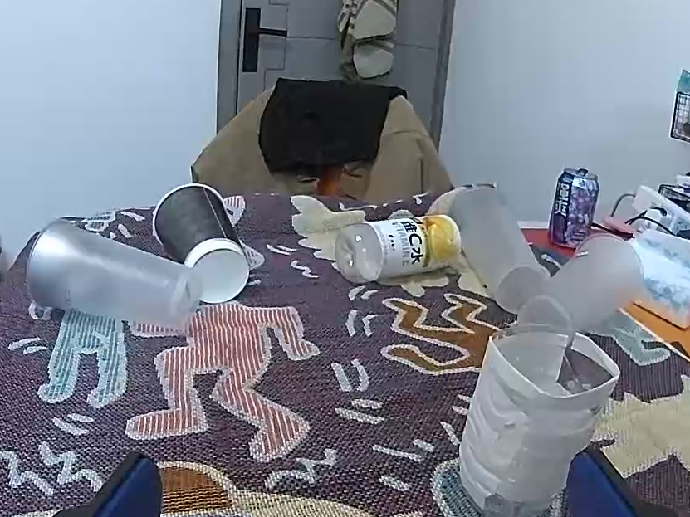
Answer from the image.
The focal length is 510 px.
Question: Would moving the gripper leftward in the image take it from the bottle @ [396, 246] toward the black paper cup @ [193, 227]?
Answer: Yes.

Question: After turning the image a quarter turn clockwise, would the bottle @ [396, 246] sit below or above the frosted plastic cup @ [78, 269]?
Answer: Below.

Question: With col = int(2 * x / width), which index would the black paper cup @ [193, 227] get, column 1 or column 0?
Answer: Column 0.

